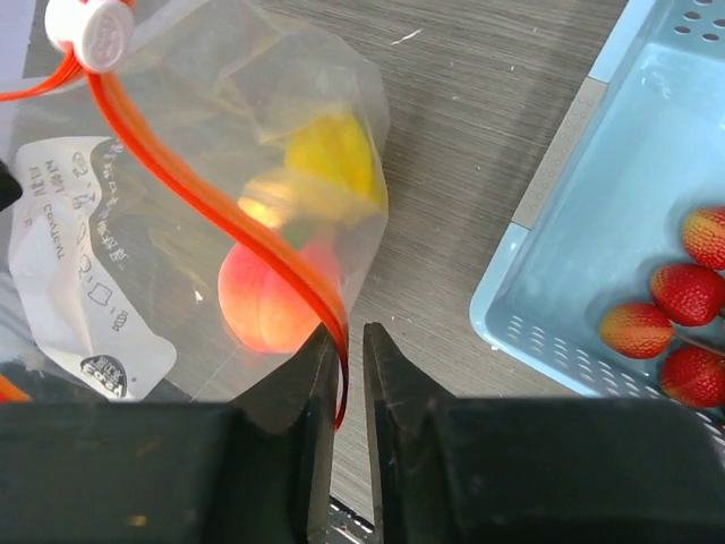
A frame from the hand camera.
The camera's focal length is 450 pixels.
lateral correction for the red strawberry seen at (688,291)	right
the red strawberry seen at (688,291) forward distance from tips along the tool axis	7.3cm
